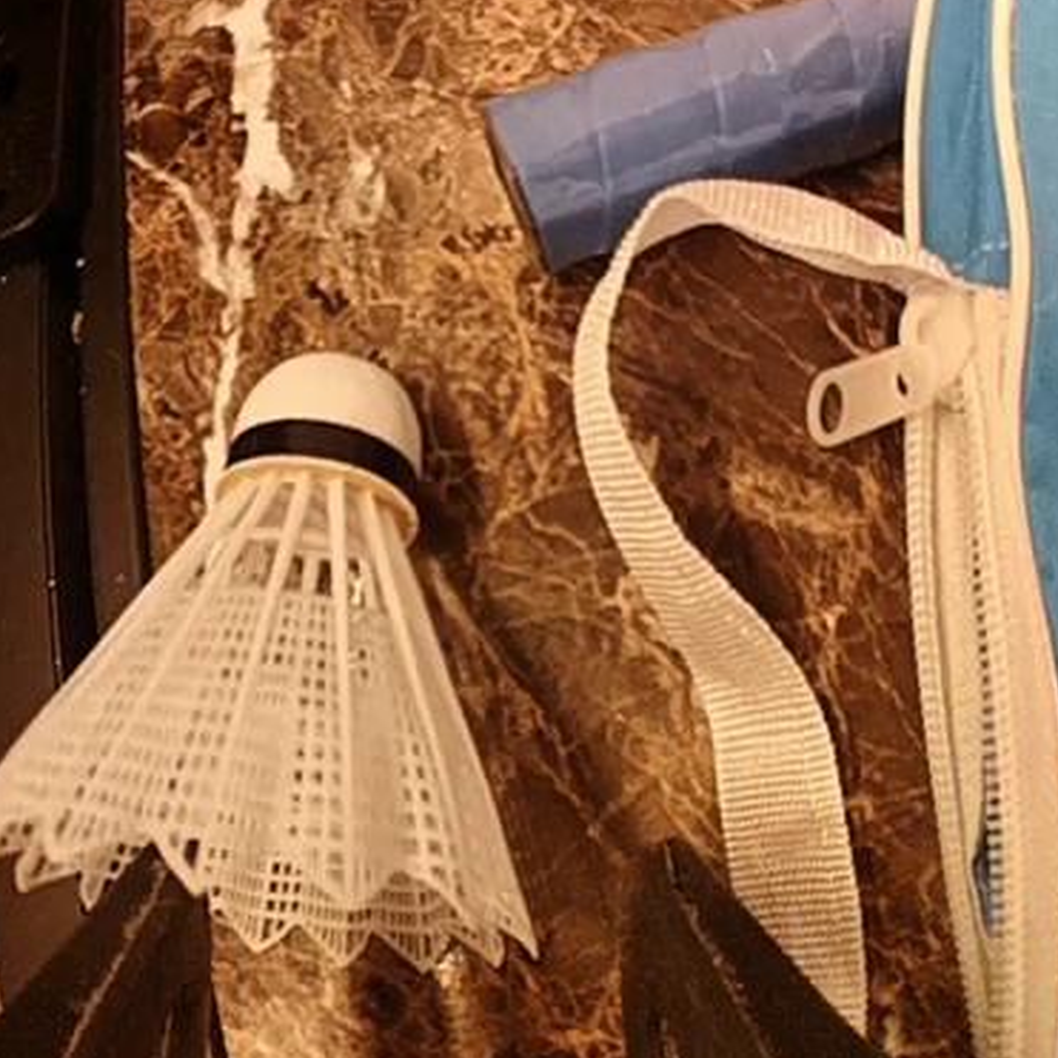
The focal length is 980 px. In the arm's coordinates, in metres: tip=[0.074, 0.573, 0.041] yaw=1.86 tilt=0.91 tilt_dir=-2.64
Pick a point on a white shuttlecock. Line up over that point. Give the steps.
White shuttlecock: at (258, 725)
Going straight down, the gripper lands at: (445, 881)
Gap right in the picture ≈ -0.021 m
Gap up in the picture ≈ 0.019 m
Picture right, in the arm's axes = (cos(yaw), sin(yaw)) = (cos(1.86), sin(1.86)) = (-0.285, 0.958)
Picture up, in the arm's axes = (-sin(yaw), cos(yaw)) = (-0.958, -0.285)
Move = gap right × picture right + gap up × picture up = -0.021 × (-0.285, 0.958) + 0.019 × (-0.958, -0.285) = (-0.012, -0.026) m
New position = tip + move = (0.074, 0.573) + (-0.012, -0.026) = (0.062, 0.547) m
Distance to move = √((-0.012)² + (-0.026)²) = 0.029 m
Lined up before the move (within 0.02 m)? 0.029 ≥ 0.02, so no
